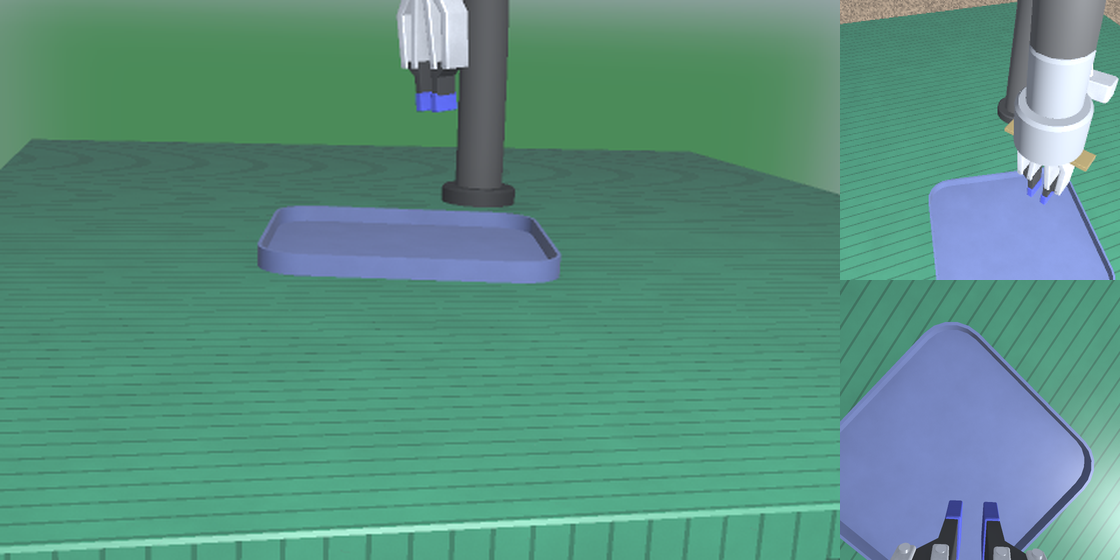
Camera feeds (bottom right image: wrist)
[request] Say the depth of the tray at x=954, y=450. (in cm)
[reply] 26.6 cm from the camera.
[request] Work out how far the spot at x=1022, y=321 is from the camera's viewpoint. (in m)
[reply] I'd say 0.262 m.
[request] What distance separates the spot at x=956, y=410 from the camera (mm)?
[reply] I'd estimate 263 mm.
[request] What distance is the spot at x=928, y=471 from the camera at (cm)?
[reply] 26.6 cm.
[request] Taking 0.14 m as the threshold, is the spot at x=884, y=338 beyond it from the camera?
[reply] yep
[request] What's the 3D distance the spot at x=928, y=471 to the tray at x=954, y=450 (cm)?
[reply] I get 4.0 cm.
